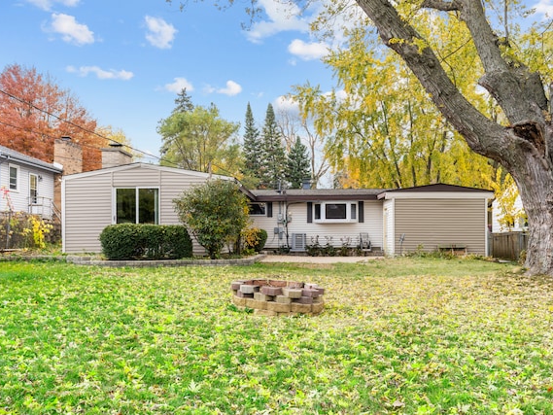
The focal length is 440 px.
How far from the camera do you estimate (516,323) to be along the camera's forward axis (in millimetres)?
4798

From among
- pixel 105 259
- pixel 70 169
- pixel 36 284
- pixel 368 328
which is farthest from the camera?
pixel 70 169

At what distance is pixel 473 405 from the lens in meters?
2.70

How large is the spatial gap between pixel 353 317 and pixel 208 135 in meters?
28.7

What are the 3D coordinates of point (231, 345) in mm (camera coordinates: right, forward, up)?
(-398, 3891, -1228)

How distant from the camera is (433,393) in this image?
2.89 meters

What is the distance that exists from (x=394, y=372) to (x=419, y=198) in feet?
44.0

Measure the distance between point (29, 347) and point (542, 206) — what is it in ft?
27.9

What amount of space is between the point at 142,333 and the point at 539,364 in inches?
137

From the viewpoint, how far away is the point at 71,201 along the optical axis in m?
13.8

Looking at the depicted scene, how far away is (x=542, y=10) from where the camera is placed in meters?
10.4

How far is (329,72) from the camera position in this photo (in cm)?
1923

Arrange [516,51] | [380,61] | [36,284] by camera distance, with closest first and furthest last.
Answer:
1. [36,284]
2. [516,51]
3. [380,61]

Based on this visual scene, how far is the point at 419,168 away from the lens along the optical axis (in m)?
19.5

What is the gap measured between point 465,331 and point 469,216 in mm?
12556

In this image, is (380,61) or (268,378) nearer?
(268,378)

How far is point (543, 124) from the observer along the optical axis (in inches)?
323

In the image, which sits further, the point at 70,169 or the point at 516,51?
the point at 70,169

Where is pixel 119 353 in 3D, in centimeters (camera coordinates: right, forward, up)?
(-132, 368, -122)

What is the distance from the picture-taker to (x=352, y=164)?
1962cm

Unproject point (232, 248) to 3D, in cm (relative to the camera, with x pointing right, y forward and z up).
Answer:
(-141, 1413, -132)

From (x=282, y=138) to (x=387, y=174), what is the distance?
17.2 m

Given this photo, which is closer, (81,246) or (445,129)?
(81,246)
